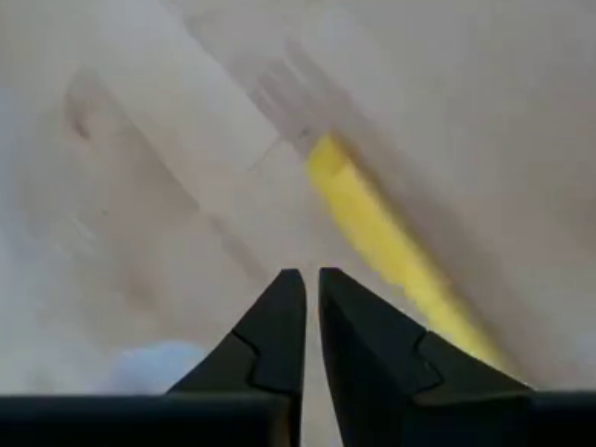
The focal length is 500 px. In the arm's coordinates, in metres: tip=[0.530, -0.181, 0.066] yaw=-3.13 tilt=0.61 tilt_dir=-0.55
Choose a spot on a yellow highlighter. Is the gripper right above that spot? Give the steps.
Yellow highlighter: at (381, 241)
Where the gripper would land: (386, 249)
Offset right in the image ≈ -0.002 m
Offset up in the image ≈ 0.003 m
Image right, in the arm's axes = (cos(yaw), sin(yaw)) = (cos(-3.13), sin(-3.13)) = (-1.000, -0.012)
Image up, in the arm's axes = (-sin(yaw), cos(yaw)) = (0.012, -1.000)
Move = offset right × image right + offset up × image up = -0.002 × (-1.000, -0.012) + 0.003 × (0.012, -1.000) = (0.002, -0.003) m
Target = tip + move = (0.530, -0.181) + (0.002, -0.003) = (0.532, -0.184) m
Distance to move = √(0.002² + (-0.003)²) = 0.004 m
Lined up (within 0.02 m)? 0.004 < 0.02, so yes
